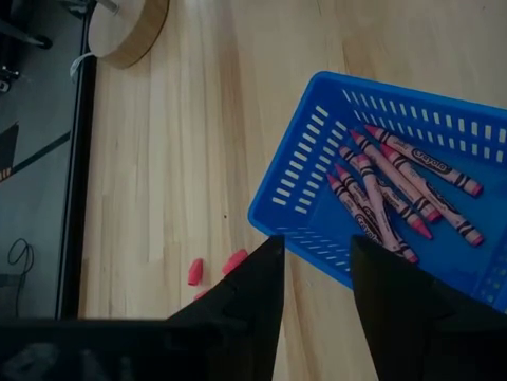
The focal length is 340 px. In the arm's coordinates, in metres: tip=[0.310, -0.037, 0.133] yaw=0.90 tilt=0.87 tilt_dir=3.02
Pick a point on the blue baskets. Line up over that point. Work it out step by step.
Blue baskets: at (501, 158)
Going straight down, the gripper lands at: (420, 287)
Offset right in the picture ≈ 0.059 m
Offset up in the picture ≈ 0.067 m
Picture right, in the arm's axes = (cos(yaw), sin(yaw)) = (cos(0.90), sin(0.90)) = (0.622, 0.783)
Picture up, in the arm's axes = (-sin(yaw), cos(yaw)) = (-0.783, 0.622)
Move = offset right × picture right + offset up × picture up = 0.059 × (0.622, 0.783) + 0.067 × (-0.783, 0.622) = (-0.016, 0.088) m
Goal = tip + move = (0.310, -0.037) + (-0.016, 0.088) = (0.294, 0.051) m
Distance to move = √((-0.016)² + 0.088²) = 0.089 m
Lined up before the move (within 0.02 m)? 0.089 ≥ 0.02, so no
